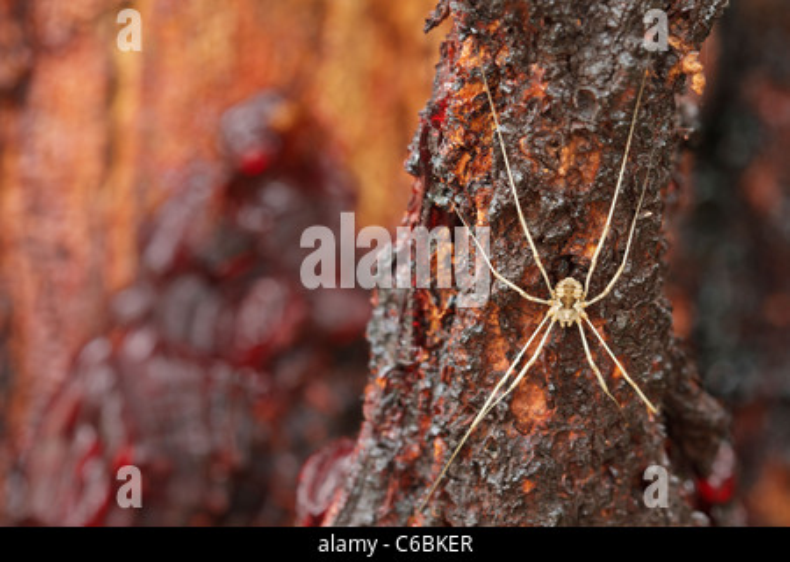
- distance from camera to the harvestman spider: 181 mm
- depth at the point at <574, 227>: 181 mm
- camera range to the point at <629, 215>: 182 mm
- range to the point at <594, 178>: 178 mm
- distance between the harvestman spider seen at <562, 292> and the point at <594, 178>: 17 mm
